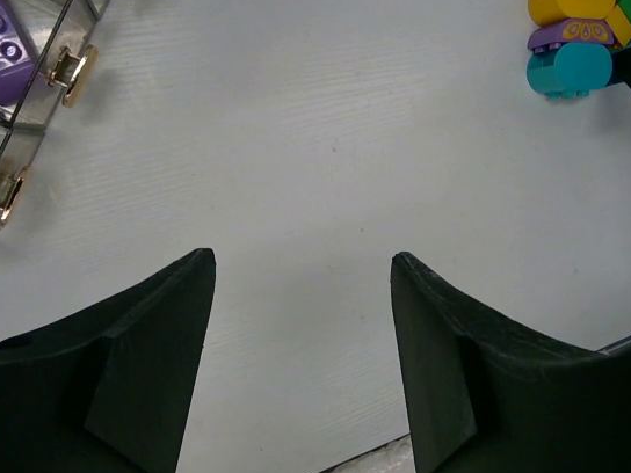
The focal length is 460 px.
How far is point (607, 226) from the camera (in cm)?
44.1
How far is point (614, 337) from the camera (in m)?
0.462
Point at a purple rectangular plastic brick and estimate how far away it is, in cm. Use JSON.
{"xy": [590, 31], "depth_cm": 36.9}
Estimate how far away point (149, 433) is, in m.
0.094
